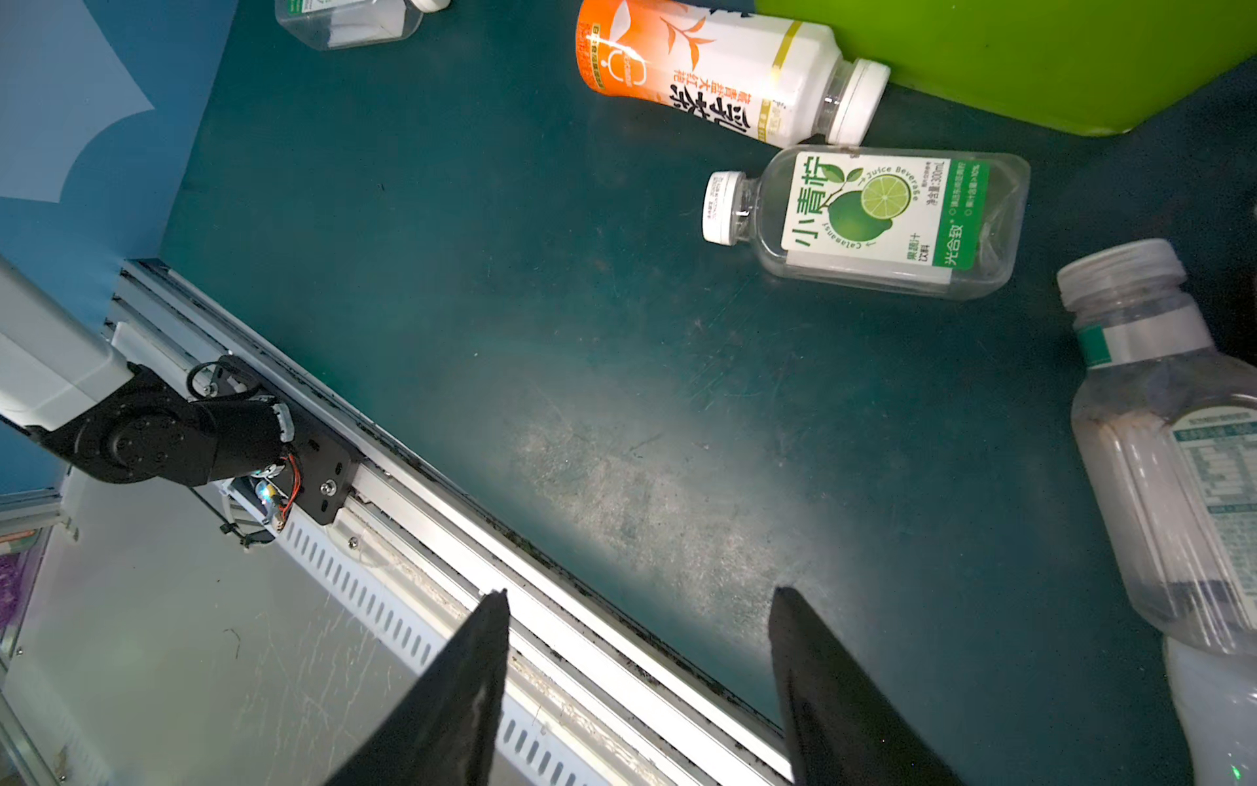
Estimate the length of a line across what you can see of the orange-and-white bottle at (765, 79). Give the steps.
Real size ≈ 18.3 cm
Edges: (577, 49), (879, 98)
Size in pixels = √((879 − 577)² + (98 − 49)²) = 306 px
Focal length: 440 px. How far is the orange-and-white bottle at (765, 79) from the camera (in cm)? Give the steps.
Distance from the camera = focal length × real size ÷ size in pixels = 440 × 18.3 ÷ 306 = 26.3 cm
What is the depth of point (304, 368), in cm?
42.2
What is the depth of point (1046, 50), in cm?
20.6
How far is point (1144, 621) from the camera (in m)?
0.224
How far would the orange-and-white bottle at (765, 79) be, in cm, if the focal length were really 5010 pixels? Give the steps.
Distance from the camera = focal length × real size ÷ size in pixels = 5010 × 18.3 ÷ 306 = 299.6 cm
